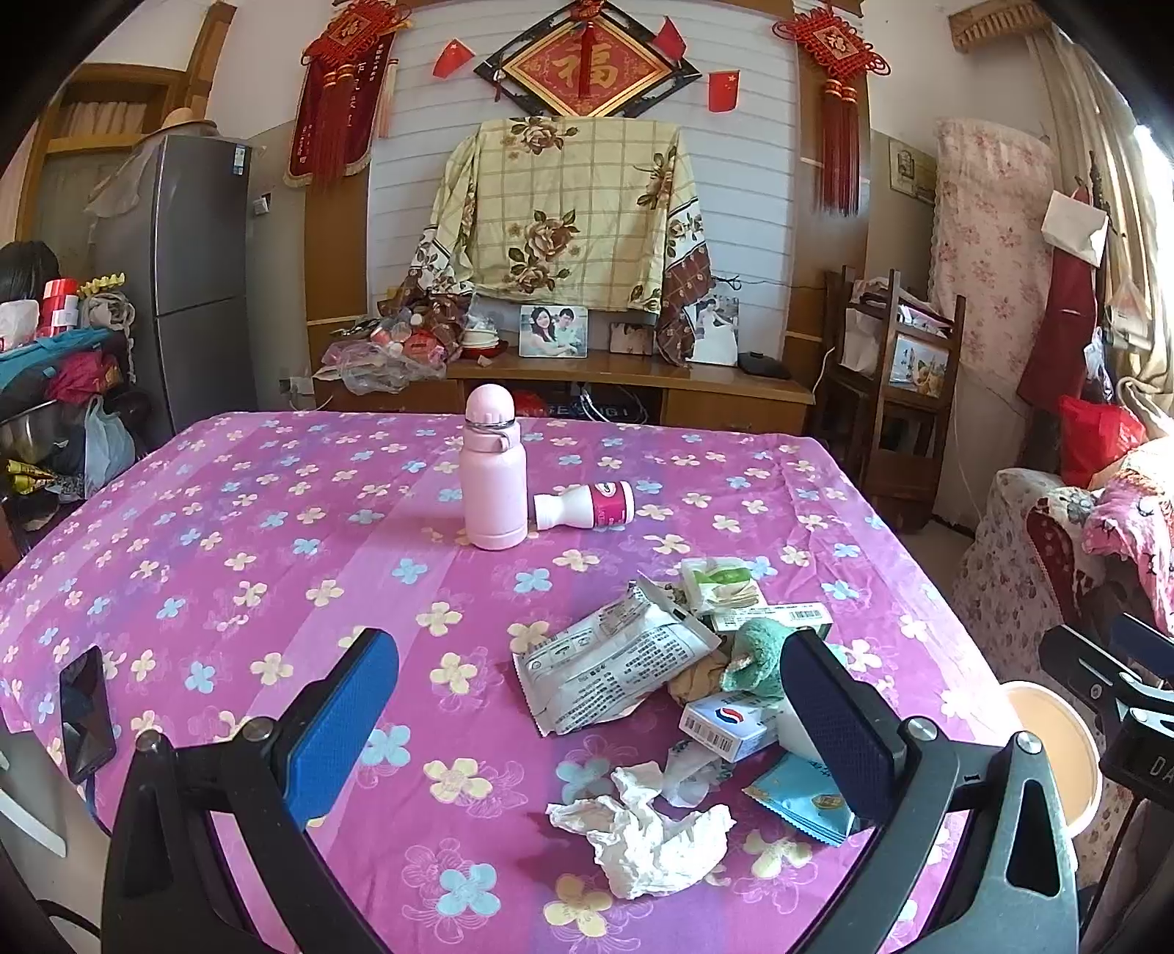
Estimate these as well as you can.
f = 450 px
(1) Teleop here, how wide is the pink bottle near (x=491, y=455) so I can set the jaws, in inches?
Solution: 2.6 inches.
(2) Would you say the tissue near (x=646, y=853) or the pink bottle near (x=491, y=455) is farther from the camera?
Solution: The pink bottle.
